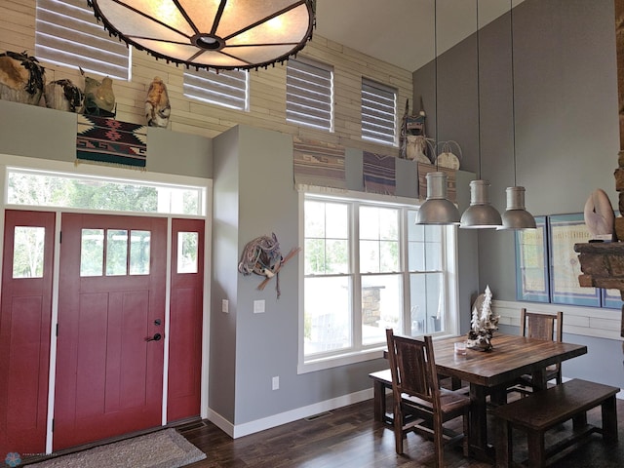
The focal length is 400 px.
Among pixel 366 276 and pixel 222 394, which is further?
pixel 366 276

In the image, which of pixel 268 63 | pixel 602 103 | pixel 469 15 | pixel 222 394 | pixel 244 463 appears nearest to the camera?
pixel 268 63

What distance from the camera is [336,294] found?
441 centimetres

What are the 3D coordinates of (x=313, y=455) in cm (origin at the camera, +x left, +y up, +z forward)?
(-1, -177, 318)

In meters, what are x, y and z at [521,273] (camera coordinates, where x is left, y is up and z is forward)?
(-2.78, -0.53, 5.29)

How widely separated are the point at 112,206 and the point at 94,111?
0.85m

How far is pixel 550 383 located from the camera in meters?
4.88

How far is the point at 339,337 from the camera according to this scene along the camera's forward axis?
4383 millimetres

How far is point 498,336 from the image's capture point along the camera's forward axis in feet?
14.4

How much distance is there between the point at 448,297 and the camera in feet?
18.0

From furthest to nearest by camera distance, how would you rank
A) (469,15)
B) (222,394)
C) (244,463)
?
(469,15) > (222,394) > (244,463)

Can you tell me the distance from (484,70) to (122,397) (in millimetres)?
6065

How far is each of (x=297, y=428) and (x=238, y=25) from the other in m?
3.39

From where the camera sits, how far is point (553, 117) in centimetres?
500

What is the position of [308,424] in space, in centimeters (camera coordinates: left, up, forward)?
(3, -180, 377)

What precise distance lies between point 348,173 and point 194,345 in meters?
2.44

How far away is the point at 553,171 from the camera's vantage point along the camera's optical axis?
4984mm

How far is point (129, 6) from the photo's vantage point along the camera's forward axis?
1.42 metres

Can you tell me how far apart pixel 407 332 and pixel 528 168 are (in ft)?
8.85

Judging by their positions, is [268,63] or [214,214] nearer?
[268,63]

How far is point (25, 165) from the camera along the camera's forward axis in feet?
10.4

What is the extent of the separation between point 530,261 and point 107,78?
5.30 metres

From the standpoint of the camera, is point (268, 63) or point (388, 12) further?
point (388, 12)
